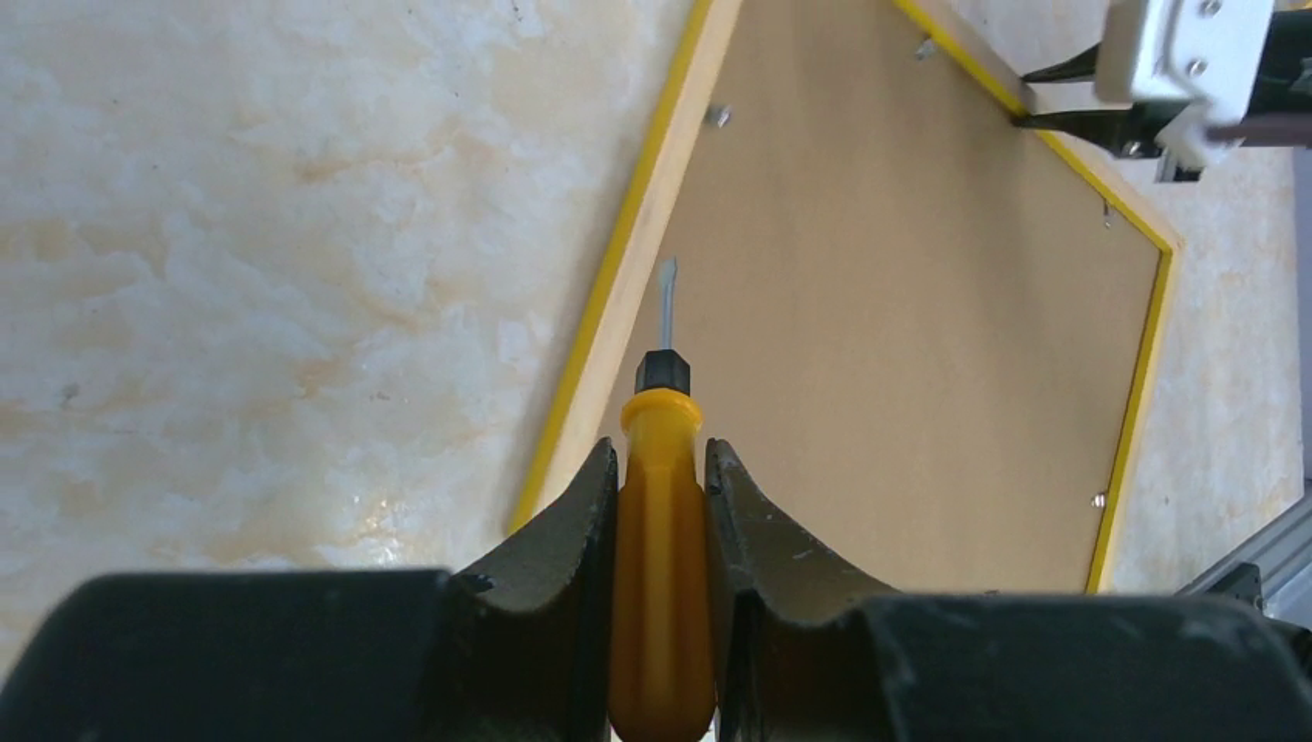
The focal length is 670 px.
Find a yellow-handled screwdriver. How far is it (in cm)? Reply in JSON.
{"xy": [662, 680], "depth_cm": 9.7}
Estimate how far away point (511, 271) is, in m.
0.270
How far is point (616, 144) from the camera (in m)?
0.290
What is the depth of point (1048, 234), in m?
0.431
